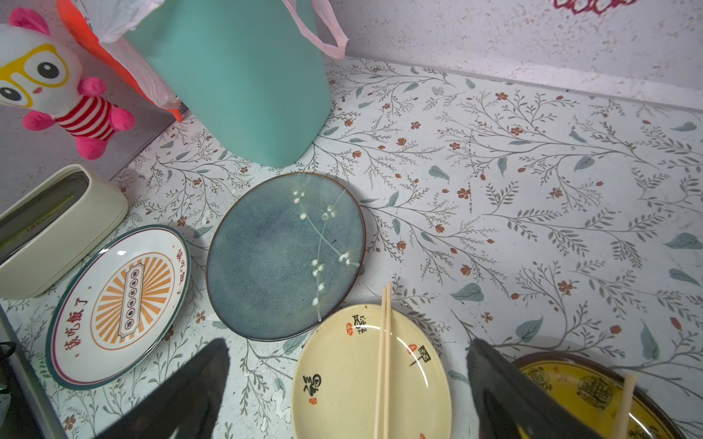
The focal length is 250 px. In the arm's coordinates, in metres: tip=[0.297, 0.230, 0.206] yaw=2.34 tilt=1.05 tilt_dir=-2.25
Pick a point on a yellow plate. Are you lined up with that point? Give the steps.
Yellow plate: pixel (577, 381)
Going straight down, the gripper lands at: (387, 374)
Gap right in the image: about 0.166 m
Gap up in the image: about -0.005 m
Image right, in the arm's axes = (cos(yaw), sin(yaw)) = (cos(2.34), sin(2.34)) = (-0.696, 0.718)
Image up, in the arm's axes = (-sin(yaw), cos(yaw)) = (-0.718, -0.696)
Move = gap right * image right + gap up * image up = 0.166 * (-0.696, 0.718) + (-0.005) * (-0.718, -0.696) = (-0.112, 0.123) m
Target = tip + move = (0.297, 0.230) + (-0.112, 0.123) = (0.185, 0.353) m
Distance to move = sqrt((-0.112)^2 + 0.123^2) = 0.166 m
Lined up (within 0.02 m)? 0.166 >= 0.02, so no
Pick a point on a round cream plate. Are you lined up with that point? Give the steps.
Round cream plate: pixel (333, 398)
Going straight down, the gripper lands at: (387, 374)
Gap right in the image: about -0.057 m
Gap up in the image: about -0.019 m
Image right, in the arm's axes = (cos(yaw), sin(yaw)) = (cos(2.34), sin(2.34)) = (-0.696, 0.718)
Image up, in the arm's axes = (-sin(yaw), cos(yaw)) = (-0.718, -0.696)
Move = gap right * image right + gap up * image up = -0.057 * (-0.696, 0.718) + (-0.019) * (-0.718, -0.696) = (0.053, -0.028) m
Target = tip + move = (0.297, 0.230) + (0.053, -0.028) = (0.350, 0.202) m
Distance to move = sqrt(0.053^2 + (-0.028)^2) = 0.060 m
Lined up (within 0.02 m)? 0.060 >= 0.02, so no
